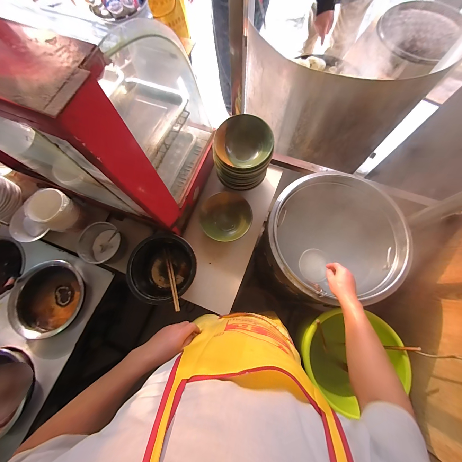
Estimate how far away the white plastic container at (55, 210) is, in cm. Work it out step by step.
Endpoints: (29, 197), (78, 221)
Physical size ≈ 19.9 cm
Apparent size = √((78 − 29)² + (221 − 197)²) = 55 px
Focal length ≈ 210 px
Depth = focal length × physical size / apparent size = 210 × 19.9 / 55 = 76.0 cm
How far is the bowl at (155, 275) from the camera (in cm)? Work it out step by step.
Endpoints: (161, 231), (161, 303)
Physical size ≈ 25.6 cm
Apparent size = 303 − 231 = 72 px
Depth = focal length × physical size / apparent size = 210 × 25.6 / 72 = 74.7 cm
